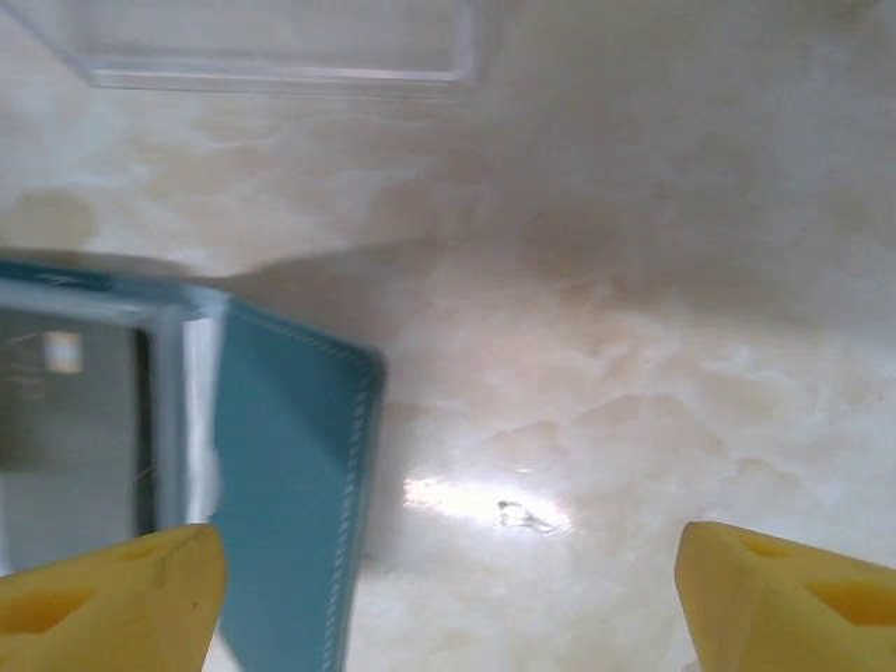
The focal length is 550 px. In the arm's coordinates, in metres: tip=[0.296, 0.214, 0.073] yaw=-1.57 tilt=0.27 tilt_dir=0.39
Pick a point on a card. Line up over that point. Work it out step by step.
Card: pixel (70, 422)
Spot straight below the gripper: (473, 420)
Offset right in the image ≈ -0.114 m
Offset up in the image ≈ 0.001 m
Image right, in the arm's axes = (cos(yaw), sin(yaw)) = (cos(-1.57), sin(-1.57)) = (0.001, -1.000)
Image up, in the arm's axes = (-sin(yaw), cos(yaw)) = (1.000, 0.001)
Move = offset right * image right + offset up * image up = -0.114 * (0.001, -1.000) + 0.001 * (1.000, 0.001) = (0.001, 0.114) m
Target = tip + move = (0.296, 0.214) + (0.001, 0.114) = (0.297, 0.328) m
Length of the move = sqrt(0.001^2 + 0.114^2) = 0.114 m
Lined up before the move (within 0.02 m)? 0.114 >= 0.02, so no
